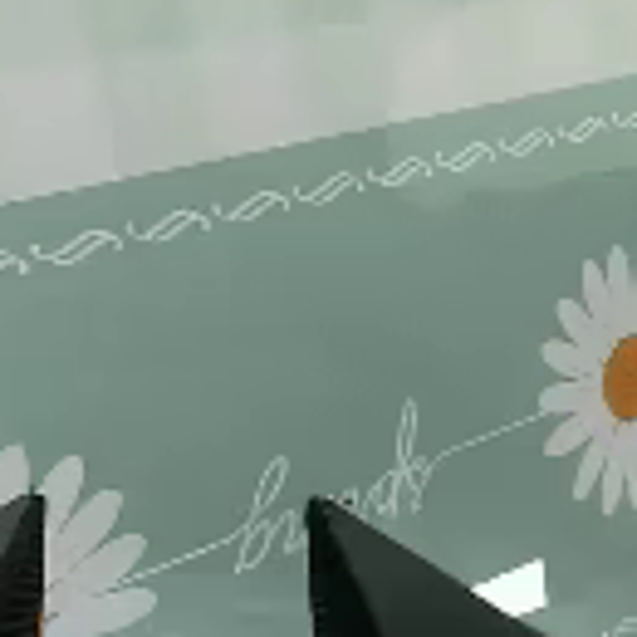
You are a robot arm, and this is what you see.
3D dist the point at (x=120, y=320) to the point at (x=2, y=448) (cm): 5.8
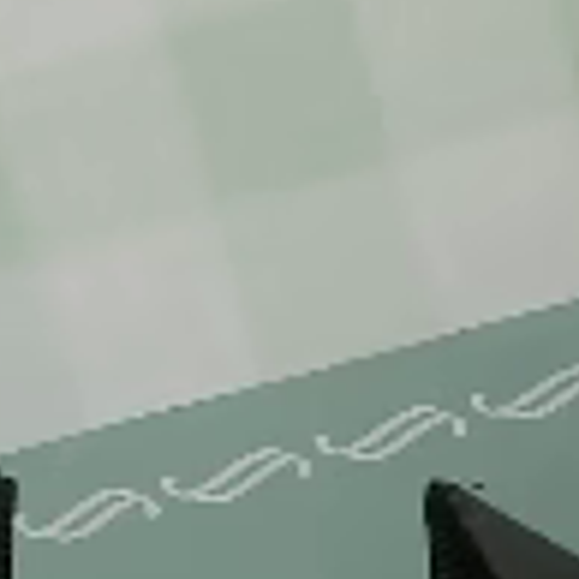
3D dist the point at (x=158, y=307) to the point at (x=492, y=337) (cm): 7.1
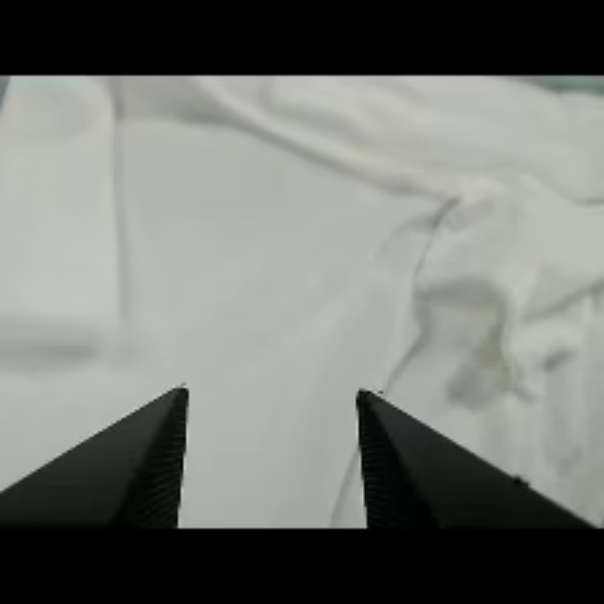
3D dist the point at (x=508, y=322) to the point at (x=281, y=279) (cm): 16.4
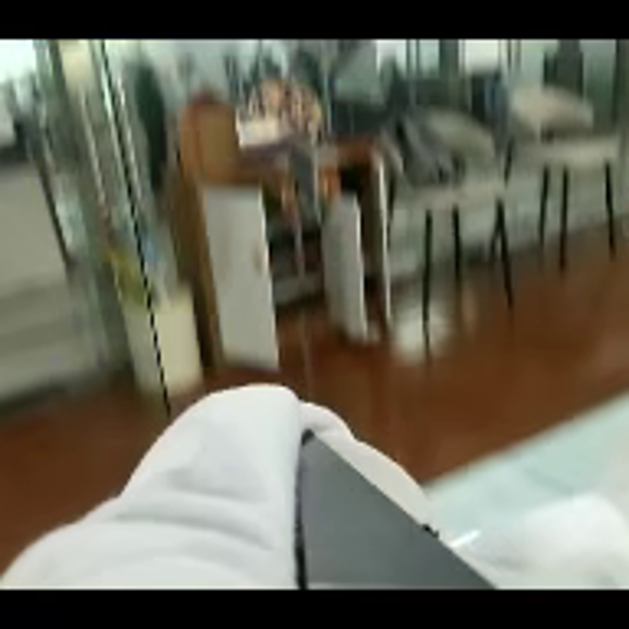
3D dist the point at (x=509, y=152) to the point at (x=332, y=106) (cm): 95.5
